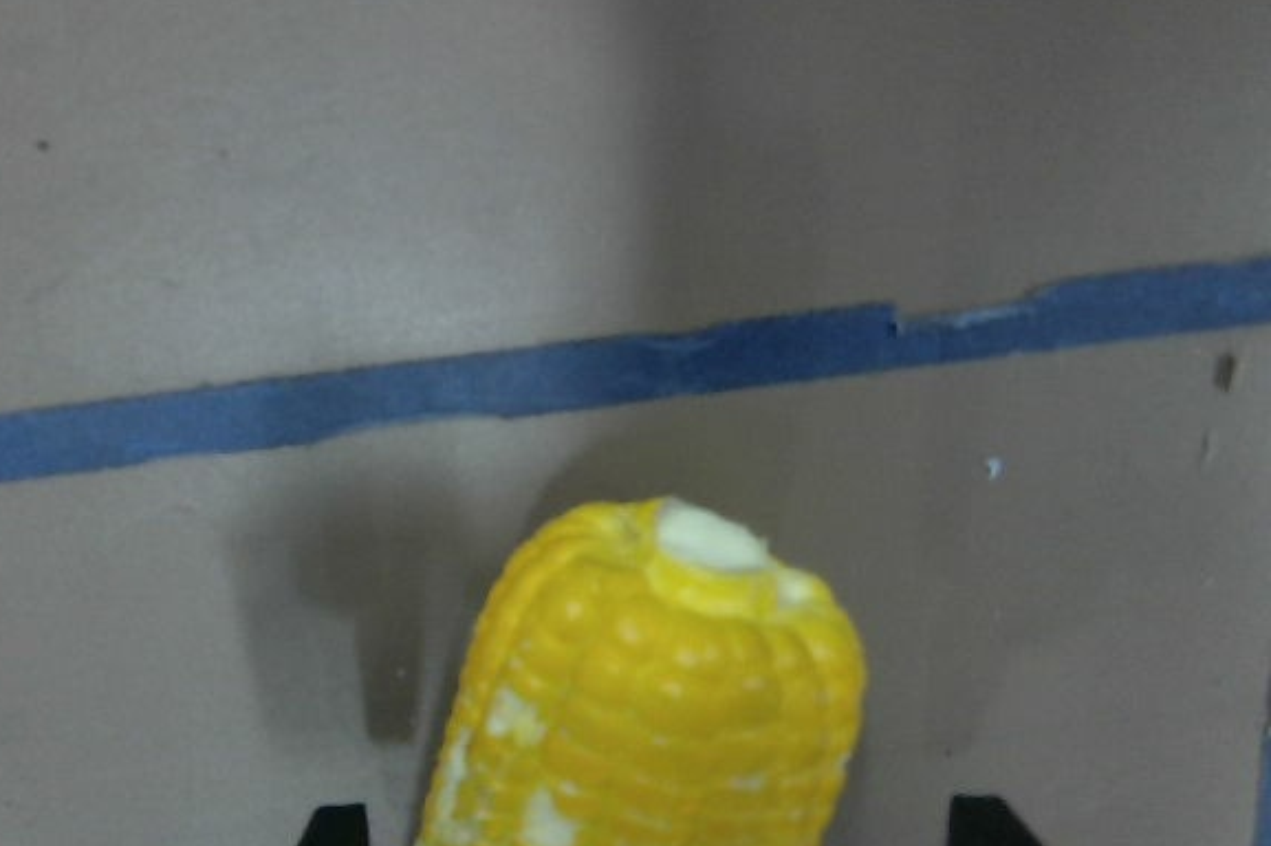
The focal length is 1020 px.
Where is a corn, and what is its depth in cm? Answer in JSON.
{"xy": [650, 732], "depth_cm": 12.4}
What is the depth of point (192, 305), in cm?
14.7
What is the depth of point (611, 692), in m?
0.12
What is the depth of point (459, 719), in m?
0.14
